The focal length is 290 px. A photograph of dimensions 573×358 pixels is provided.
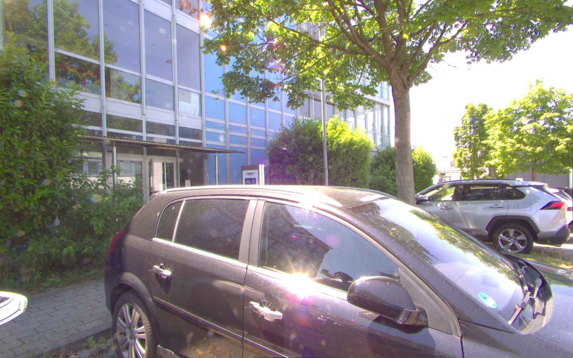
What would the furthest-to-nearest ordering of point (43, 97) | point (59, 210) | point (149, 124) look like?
point (149, 124)
point (59, 210)
point (43, 97)

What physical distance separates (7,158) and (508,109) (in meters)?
24.9

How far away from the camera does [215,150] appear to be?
985 centimetres

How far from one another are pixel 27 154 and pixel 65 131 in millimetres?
1011

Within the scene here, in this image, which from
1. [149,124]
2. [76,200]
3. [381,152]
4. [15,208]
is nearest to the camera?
[15,208]

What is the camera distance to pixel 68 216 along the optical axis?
5069 mm

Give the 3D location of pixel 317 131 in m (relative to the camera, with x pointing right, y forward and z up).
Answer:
(1.18, 11.14, 1.95)

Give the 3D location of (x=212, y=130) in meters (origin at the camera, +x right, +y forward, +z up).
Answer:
(-3.00, 11.90, 2.10)

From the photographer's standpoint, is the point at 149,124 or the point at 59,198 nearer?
the point at 59,198

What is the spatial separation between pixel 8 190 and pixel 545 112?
2588 cm

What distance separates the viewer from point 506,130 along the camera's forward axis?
67.7ft

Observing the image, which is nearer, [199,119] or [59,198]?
[59,198]

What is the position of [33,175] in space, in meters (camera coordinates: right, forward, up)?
(-3.57, 4.13, 0.12)

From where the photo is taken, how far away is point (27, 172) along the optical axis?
4050mm

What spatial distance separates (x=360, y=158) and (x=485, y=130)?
19.4m

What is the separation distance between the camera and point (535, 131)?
18758mm

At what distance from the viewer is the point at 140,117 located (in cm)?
948

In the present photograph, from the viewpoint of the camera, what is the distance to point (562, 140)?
59.7 ft

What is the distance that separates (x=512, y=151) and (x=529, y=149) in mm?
3494

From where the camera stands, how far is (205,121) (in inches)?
454

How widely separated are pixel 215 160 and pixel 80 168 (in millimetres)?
6627

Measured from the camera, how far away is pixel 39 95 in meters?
4.23

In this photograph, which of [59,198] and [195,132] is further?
[195,132]
